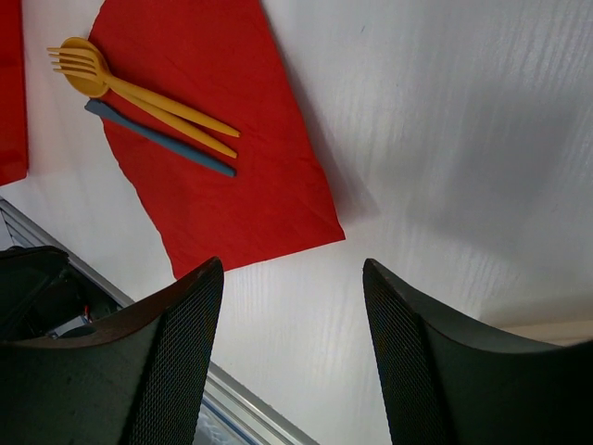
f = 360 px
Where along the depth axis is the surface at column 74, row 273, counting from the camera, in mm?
About 505 mm
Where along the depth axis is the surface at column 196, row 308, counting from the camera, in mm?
About 108 mm
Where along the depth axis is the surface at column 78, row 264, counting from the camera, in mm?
About 498 mm
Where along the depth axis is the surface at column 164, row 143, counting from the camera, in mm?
About 252 mm
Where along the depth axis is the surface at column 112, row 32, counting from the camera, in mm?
About 251 mm
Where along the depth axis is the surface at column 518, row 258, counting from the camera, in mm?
About 144 mm
